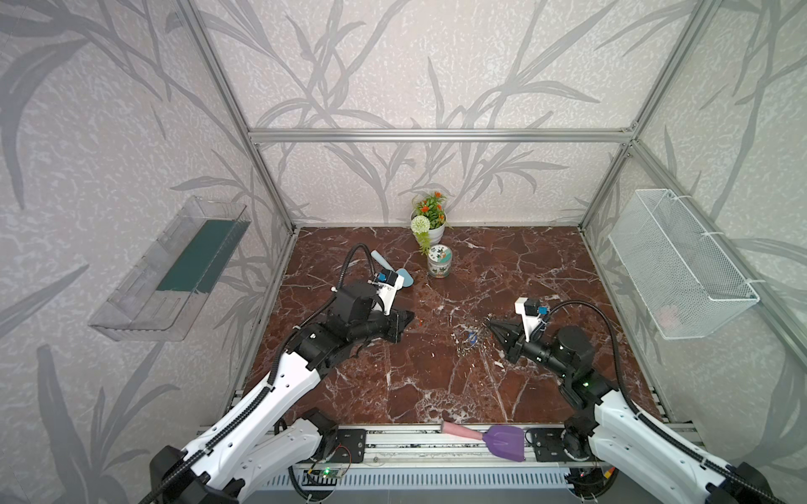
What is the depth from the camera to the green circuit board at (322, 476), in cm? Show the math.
Opposite edges: (302, 476), (341, 476)
Real size ~ 8.9 cm
Apparent size = 341 - 302 = 39 px
Focal length ~ 310 px
Distance from the camera = focal length * real size / apparent size = 310 * 8.9 / 39 = 70.7 cm
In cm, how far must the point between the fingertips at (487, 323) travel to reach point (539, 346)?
13.2
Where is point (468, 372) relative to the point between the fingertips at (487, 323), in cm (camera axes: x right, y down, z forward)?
-3.0, 16.4, 10.9
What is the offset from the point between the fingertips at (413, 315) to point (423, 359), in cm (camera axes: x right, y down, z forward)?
2.3, 16.2, 16.4
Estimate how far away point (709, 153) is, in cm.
74.5
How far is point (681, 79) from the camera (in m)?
0.822
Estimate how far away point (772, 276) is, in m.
0.608
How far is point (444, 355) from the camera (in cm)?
90.2
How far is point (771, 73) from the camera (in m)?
0.612
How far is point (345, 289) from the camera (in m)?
0.547
